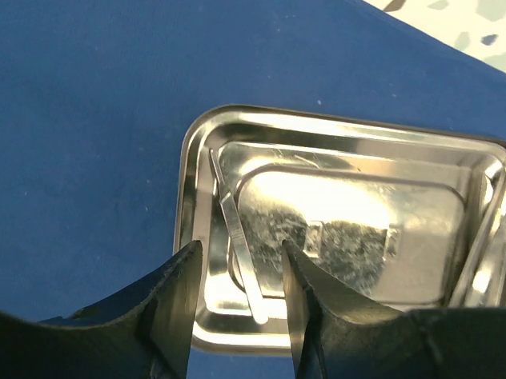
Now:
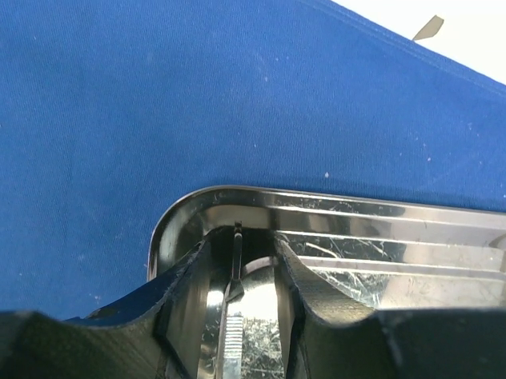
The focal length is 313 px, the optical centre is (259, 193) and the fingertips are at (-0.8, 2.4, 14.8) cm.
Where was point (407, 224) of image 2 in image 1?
[370, 142]
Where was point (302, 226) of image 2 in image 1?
[294, 141]
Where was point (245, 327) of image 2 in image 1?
[251, 219]
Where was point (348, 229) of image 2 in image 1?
[327, 145]
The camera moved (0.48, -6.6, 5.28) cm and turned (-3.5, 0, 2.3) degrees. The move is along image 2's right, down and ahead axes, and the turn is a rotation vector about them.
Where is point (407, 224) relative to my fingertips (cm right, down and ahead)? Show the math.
Match in image 1: (370, 142)
Lens distortion: small
With the camera's turn undone = (370, 142) rotated by (3.5, 0, -2.3) degrees = (369, 118)
Parallax in y = 118 - 224 = -106 px
Pixels from centre = 118 - 193 = -75 px
Depth = (focal length × move down - pixels from centre × move ahead) / parallax = (313 × (-6.6) - (-75) × 5.28) / (-106) = (-2065.8 - (-396)) / (-106) = -1669.8 / (-106) = 15.8 cm
Right of the camera = (x - centre x) × depth / focal length = (407 - 259) × 15.8 / 313 = 7.5 cm
Down from the camera = (y - centre y) × depth / focal length = (224 - 193) × 15.8 / 313 = 1.6 cm
Offset = (right, down, depth) - fingertips = (7.5, 1.6, 15.8) - (-0.8, 2.4, 14.8) = (8.3, -0.8, 1.0) cm
Is that point where the fingertips would close? no
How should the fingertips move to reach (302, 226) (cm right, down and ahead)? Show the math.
Match in image 1: (294, 141)
Lens distortion: small
With the camera's turn undone = (294, 141) rotated by (3.5, 0, -2.3) degrees = (292, 120)
Parallax in y = 120 - 226 = -106 px
Pixels from centre = 120 - 193 = -73 px
Depth = (focal length × move down - pixels from centre × move ahead) / parallax = (313 × (-6.6) - (-73) × 5.28) / (-106) = (-2065.8 - (-385.44)) / (-106) = -1680.36 / (-106) = 15.9 cm
Right of the camera = (x - centre x) × depth / focal length = (302 - 259) × 15.9 / 313 = 2.2 cm
Down from the camera = (y - centre y) × depth / focal length = (226 - 193) × 15.9 / 313 = 1.7 cm
Offset = (right, down, depth) - fingertips = (2.2, 1.7, 15.9) - (-0.8, 2.4, 14.8) = (3.0, -0.7, 1.1) cm
Is that point where the fingertips would close? maybe
